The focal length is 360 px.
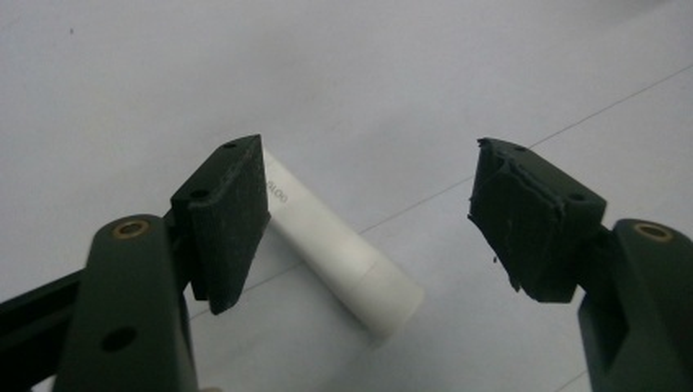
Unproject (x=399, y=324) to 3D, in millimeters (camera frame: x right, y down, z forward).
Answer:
(18, 44, 123)

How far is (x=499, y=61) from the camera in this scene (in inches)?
7.10

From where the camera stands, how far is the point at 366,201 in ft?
0.512

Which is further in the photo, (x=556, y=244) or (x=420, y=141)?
(x=420, y=141)

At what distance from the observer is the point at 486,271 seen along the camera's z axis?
0.152 meters

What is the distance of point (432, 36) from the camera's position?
0.181 m

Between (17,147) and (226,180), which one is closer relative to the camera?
(226,180)

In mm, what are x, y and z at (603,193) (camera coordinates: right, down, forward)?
(121, -1, 166)

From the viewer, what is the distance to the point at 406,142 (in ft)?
0.540

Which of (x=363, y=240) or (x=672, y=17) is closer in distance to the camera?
(x=363, y=240)

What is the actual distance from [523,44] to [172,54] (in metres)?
0.176

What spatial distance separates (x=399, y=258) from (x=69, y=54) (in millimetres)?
178

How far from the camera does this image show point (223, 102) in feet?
0.536

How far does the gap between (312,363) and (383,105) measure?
117 millimetres

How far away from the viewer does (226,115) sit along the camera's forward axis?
16.2 cm

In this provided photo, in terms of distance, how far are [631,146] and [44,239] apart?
0.878ft

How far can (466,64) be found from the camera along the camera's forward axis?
0.178 metres
